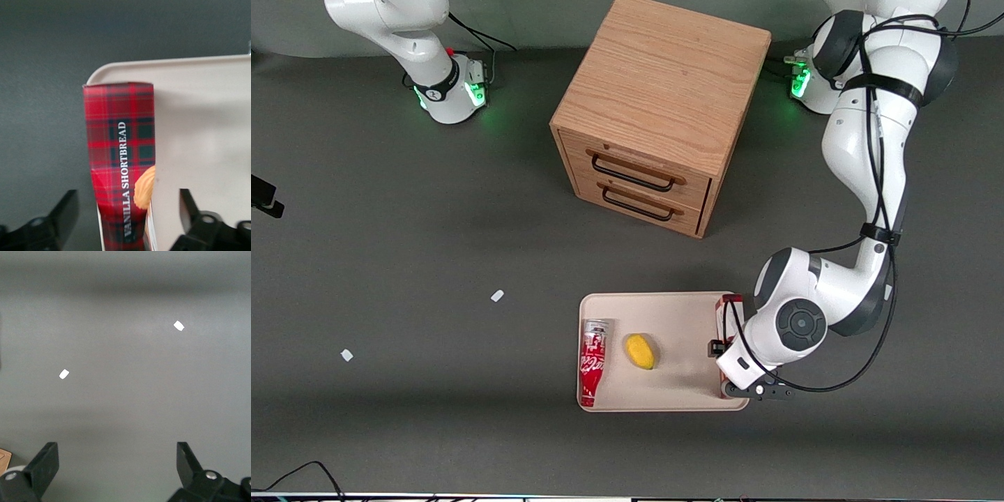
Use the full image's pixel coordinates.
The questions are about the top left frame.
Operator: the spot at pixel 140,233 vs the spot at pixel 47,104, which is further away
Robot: the spot at pixel 47,104
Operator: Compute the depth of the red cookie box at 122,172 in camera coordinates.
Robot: approx. 116 mm
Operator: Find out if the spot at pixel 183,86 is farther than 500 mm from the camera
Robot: no
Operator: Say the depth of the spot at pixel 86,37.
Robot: approx. 215 mm
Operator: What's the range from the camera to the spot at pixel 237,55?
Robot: approx. 213 mm
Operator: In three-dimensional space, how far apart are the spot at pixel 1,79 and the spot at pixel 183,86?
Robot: approx. 186 mm
